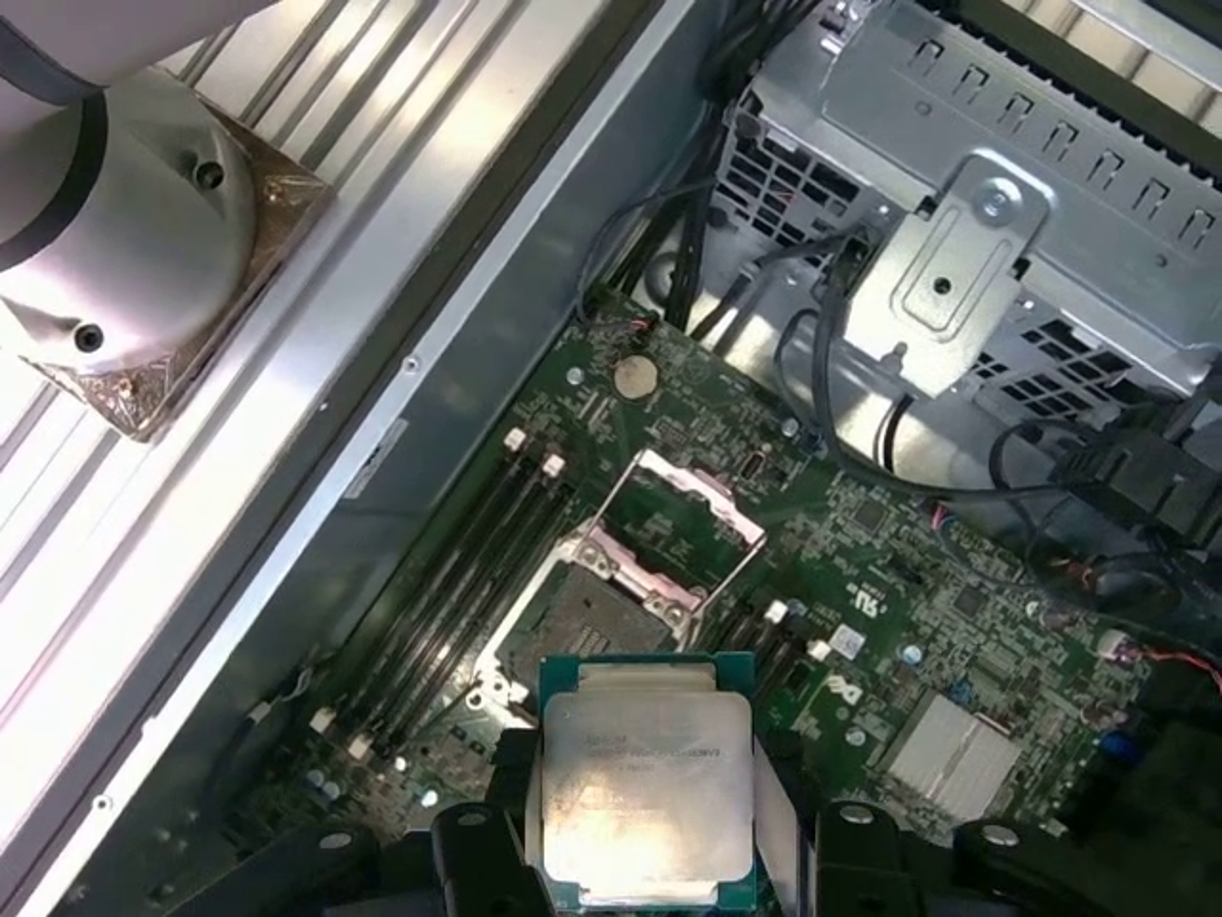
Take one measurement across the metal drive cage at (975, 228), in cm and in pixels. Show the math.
Real size: about 19.1 cm
Edge pixels: (748, 92), (1208, 368)
Apparent size = sqrt((1208 - 748)^2 + (368 - 92)^2) = 536 px
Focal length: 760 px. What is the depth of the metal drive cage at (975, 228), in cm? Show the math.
Depth = focal length * real size / apparent size = 760 * 19.1 / 536 = 27.1 cm
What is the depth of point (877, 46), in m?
0.273
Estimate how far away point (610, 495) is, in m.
0.316
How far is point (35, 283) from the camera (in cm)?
29.9
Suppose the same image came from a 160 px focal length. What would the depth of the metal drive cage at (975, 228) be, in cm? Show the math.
Depth = focal length * real size / apparent size = 160 * 19.1 / 536 = 5.7 cm
